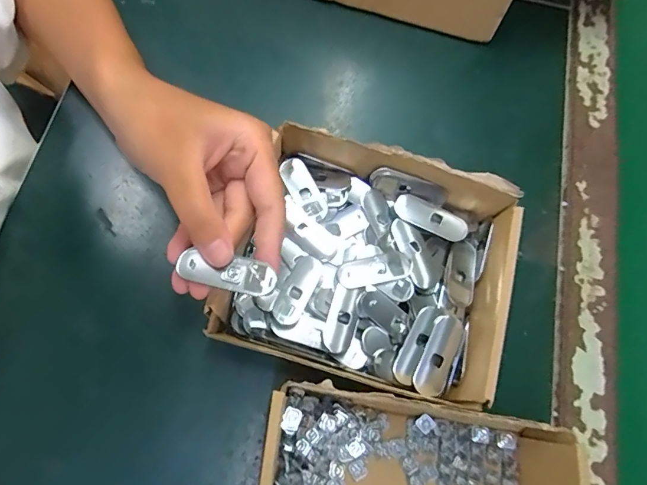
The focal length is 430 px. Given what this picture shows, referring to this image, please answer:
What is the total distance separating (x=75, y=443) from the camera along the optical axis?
26.8 cm

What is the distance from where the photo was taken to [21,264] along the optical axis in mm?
303

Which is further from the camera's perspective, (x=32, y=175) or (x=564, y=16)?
(x=564, y=16)

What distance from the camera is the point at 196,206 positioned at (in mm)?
200

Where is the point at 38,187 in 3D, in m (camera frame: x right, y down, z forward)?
(-0.222, -0.043, 0.311)

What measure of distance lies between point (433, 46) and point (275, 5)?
14.4 cm

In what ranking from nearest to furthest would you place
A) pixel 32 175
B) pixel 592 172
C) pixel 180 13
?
pixel 32 175
pixel 592 172
pixel 180 13

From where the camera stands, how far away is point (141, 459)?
26.8cm

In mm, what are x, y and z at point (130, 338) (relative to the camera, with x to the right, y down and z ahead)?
(-141, 70, 297)

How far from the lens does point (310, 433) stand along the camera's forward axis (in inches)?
10.36

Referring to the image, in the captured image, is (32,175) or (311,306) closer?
(311,306)

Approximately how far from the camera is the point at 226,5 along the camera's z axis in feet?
1.275

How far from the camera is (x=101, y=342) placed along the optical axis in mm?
295

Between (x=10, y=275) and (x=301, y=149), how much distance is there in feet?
0.781

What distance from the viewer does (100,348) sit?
29.4cm

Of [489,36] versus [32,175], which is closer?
[32,175]

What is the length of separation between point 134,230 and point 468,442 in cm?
27.2

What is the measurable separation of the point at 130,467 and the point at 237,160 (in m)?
0.210

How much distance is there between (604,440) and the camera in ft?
0.965

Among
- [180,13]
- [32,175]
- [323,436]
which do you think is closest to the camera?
[323,436]

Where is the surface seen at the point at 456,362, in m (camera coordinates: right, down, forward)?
(0.082, 0.076, 0.279)

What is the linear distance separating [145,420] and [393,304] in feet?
0.604

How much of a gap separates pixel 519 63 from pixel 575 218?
147mm
